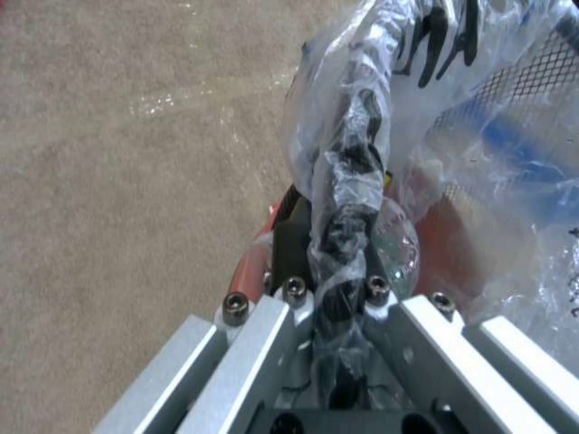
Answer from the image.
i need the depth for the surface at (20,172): Maybe 42.4 cm.
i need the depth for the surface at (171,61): Maybe 58.1 cm.
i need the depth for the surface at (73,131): Maybe 46.9 cm.
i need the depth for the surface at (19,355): Maybe 36.2 cm.
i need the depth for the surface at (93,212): Maybe 44.2 cm.
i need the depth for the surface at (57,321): Maybe 38.6 cm.
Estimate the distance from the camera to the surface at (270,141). Depth: 60.9 cm.
